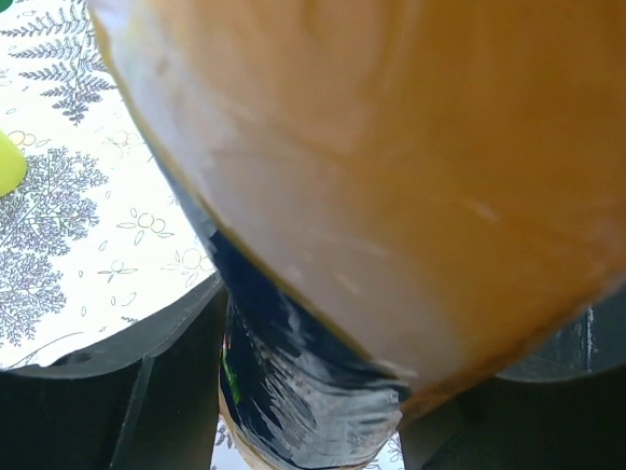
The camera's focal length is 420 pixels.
<question>Is pixel (68, 85) in front of pixel (10, 177), as seen from the camera?
a) Yes b) No</question>
<answer>b) No</answer>
<question>Any idea how far pixel (10, 177) is from pixel (63, 66)?
a) 0.091 metres b) 0.187 metres</question>
<answer>a) 0.091 metres</answer>
<question>What's the range from the camera to pixel (63, 66)?
a) 0.279 metres b) 0.172 metres</question>
<answer>a) 0.279 metres</answer>
